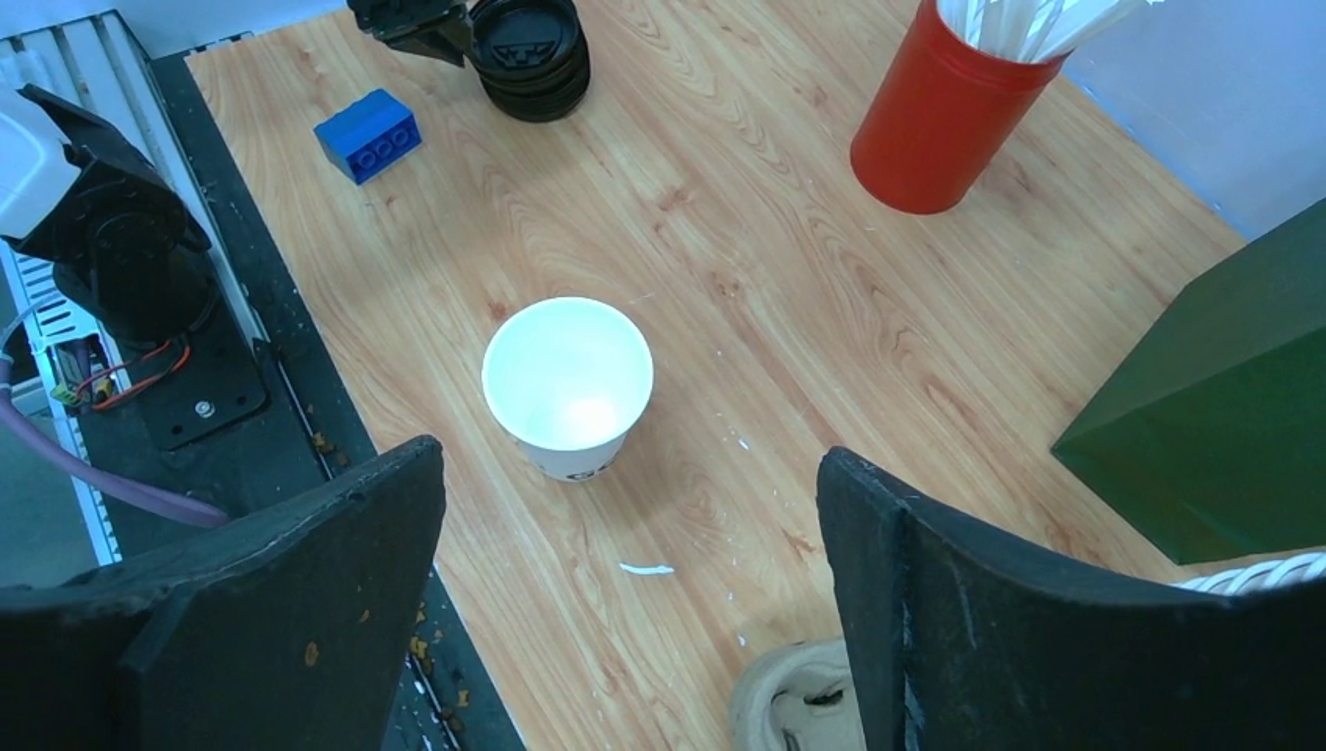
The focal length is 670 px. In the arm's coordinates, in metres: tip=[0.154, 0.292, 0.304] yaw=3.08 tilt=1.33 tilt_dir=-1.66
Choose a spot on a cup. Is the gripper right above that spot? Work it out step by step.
Cup: at (954, 97)
Going straight down, the gripper lands at: (602, 609)
Error right in the picture: about 0.226 m
Error up in the picture: about 0.319 m
Picture right, in the arm's axes = (cos(yaw), sin(yaw)) = (cos(3.08), sin(3.08)) = (-0.998, 0.062)
Picture up, in the arm's axes = (-sin(yaw), cos(yaw)) = (-0.062, -0.998)
Move = error right * picture right + error up * picture up = 0.226 * (-0.998, 0.062) + 0.319 * (-0.062, -0.998) = (-0.245, -0.304) m
Target = tip + move = (0.154, 0.292) + (-0.245, -0.304) = (-0.091, -0.012) m
Distance to move = sqrt((-0.245)^2 + (-0.304)^2) = 0.390 m
Lined up (within 0.02 m)? 0.390 >= 0.02, so no
